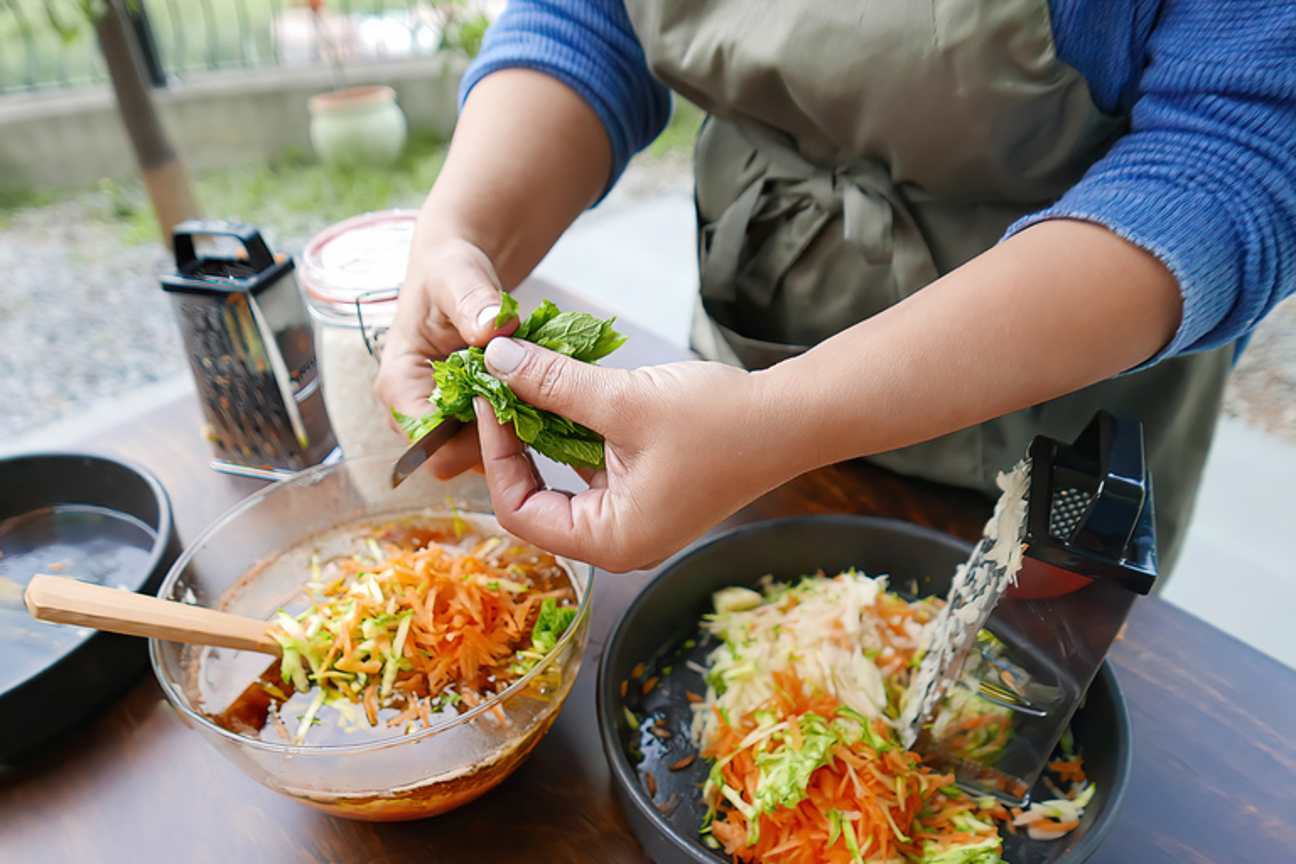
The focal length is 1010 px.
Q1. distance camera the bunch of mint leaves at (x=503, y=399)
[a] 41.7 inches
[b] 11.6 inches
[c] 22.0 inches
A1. c

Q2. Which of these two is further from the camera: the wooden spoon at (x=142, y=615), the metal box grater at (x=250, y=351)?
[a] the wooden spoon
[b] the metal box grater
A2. b

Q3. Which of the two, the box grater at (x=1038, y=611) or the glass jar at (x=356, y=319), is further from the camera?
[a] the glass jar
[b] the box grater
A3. a

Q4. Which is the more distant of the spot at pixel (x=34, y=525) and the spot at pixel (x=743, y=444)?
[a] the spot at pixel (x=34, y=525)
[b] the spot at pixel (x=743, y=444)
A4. a

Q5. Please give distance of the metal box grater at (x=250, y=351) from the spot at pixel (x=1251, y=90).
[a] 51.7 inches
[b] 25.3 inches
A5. b

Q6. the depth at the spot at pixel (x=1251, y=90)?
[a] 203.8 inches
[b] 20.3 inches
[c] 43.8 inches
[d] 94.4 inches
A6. b

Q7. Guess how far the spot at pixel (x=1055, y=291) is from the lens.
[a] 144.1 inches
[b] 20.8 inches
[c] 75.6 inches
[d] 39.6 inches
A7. b

